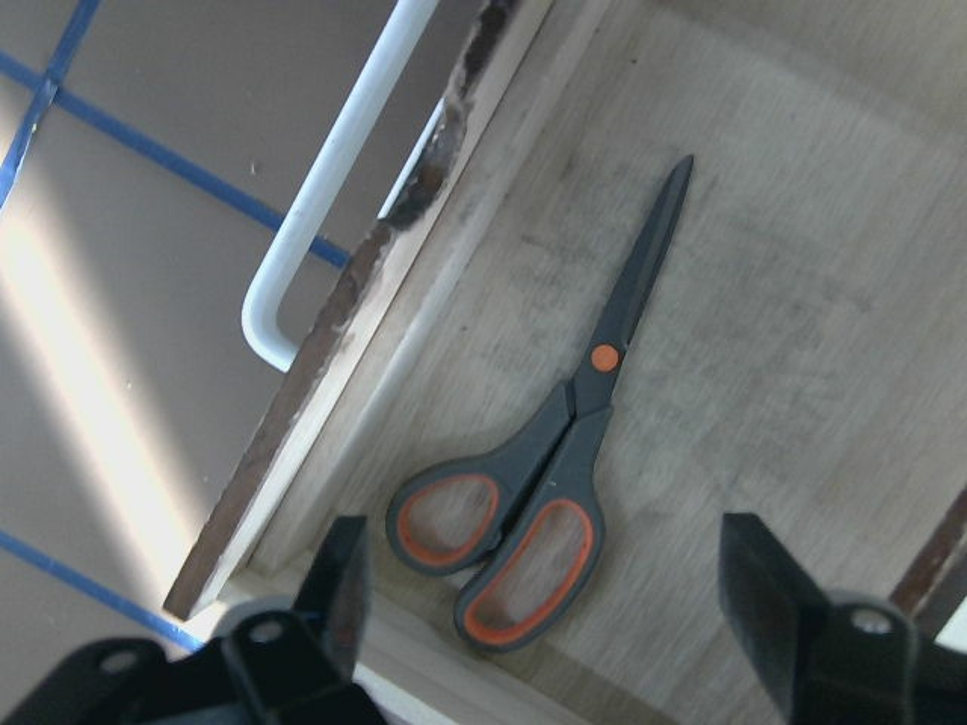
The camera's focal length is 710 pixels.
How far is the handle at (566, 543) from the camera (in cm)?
25.5
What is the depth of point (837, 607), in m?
0.108
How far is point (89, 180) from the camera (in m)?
0.371
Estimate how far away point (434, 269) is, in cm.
22.8
